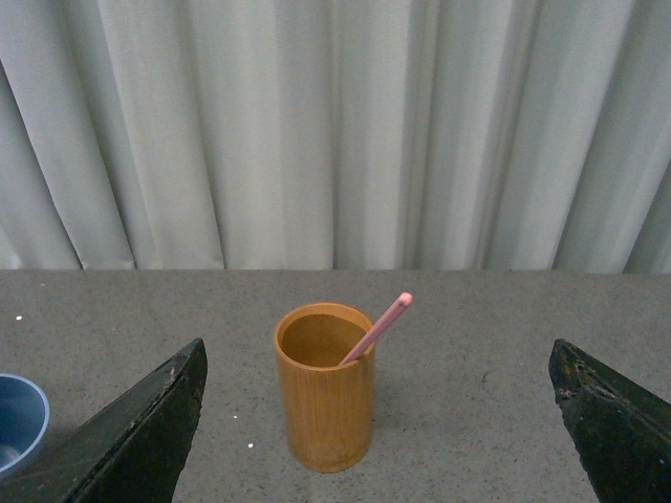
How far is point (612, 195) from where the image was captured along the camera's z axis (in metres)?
0.629

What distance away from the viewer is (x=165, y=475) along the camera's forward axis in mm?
81

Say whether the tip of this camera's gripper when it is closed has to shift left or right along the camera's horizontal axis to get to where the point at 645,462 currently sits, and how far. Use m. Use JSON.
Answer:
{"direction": "right", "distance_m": 0.047}

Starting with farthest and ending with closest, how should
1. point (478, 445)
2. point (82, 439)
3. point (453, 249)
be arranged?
point (453, 249) > point (478, 445) > point (82, 439)

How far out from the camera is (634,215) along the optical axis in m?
0.619

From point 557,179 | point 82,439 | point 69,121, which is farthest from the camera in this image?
point 557,179

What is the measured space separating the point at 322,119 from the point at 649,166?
0.461 m

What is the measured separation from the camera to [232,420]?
418mm

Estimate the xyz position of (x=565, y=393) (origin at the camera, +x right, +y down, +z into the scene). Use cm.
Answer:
(5.2, 3.1, 9.4)

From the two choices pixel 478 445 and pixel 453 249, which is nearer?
pixel 478 445

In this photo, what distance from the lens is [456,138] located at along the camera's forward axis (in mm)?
593

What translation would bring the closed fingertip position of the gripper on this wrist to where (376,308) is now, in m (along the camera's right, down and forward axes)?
(0.048, 0.049, 0.475)

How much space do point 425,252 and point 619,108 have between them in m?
0.339

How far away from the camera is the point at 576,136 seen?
562 mm

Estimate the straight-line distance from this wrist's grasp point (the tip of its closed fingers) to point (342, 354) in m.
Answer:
0.300

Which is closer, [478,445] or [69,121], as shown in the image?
[478,445]

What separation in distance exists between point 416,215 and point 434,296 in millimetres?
141

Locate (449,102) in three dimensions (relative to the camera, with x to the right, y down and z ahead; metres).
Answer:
(0.158, -0.215, 0.578)

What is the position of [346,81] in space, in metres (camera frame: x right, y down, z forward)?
(0.014, -0.236, 0.559)

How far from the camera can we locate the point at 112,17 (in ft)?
1.523

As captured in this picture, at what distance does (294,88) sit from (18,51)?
0.322 meters

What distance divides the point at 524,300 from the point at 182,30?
57.5cm

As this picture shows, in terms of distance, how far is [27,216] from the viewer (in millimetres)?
608

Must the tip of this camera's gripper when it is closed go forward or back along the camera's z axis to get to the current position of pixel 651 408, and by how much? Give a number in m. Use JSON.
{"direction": "back", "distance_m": 0.026}

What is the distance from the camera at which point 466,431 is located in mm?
407

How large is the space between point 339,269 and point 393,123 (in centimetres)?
23.6

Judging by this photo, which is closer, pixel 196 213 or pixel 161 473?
pixel 161 473
